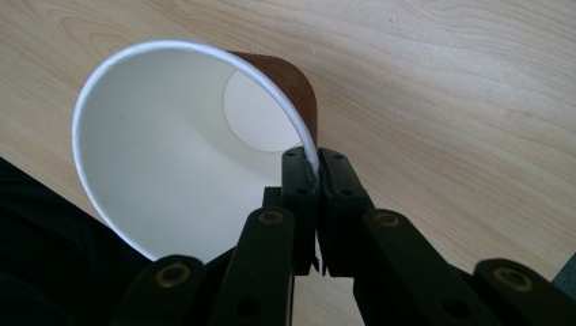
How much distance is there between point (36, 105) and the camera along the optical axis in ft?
0.850

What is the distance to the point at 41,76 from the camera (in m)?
0.255

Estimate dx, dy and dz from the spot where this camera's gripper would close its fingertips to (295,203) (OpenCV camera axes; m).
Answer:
(-0.007, 0.004, -0.033)

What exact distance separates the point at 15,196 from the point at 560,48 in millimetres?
470

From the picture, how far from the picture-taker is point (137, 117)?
13.9 cm

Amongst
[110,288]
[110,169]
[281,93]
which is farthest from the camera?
[110,288]

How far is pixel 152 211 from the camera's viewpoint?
14.9cm

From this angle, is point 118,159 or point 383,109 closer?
point 118,159

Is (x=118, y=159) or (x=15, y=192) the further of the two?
(x=15, y=192)

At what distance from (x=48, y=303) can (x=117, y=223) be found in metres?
0.223

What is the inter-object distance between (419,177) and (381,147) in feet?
0.115

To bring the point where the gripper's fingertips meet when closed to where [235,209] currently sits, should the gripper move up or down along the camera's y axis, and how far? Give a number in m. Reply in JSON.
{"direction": "down", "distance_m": 0.021}

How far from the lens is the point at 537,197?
0.205 metres

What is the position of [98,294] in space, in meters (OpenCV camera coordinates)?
(-0.178, 0.124, 0.276)

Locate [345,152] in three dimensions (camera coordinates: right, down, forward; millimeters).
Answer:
(44, -7, 222)

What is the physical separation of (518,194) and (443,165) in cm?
5.5

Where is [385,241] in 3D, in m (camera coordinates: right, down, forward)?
(0.022, 0.017, 0.065)

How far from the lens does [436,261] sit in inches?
2.31

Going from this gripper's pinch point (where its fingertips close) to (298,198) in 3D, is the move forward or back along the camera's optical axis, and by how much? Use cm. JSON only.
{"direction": "back", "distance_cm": 3.3}

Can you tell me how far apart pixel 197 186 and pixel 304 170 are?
0.100 m

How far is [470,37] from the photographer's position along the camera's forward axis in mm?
201

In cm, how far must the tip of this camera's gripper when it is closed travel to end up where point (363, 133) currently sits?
12.0

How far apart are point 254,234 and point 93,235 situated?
10.90 inches

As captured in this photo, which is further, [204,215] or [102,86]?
[204,215]

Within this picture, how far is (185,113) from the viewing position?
173 millimetres

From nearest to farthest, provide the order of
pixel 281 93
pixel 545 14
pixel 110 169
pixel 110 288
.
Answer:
1. pixel 281 93
2. pixel 110 169
3. pixel 545 14
4. pixel 110 288

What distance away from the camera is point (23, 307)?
0.269 metres
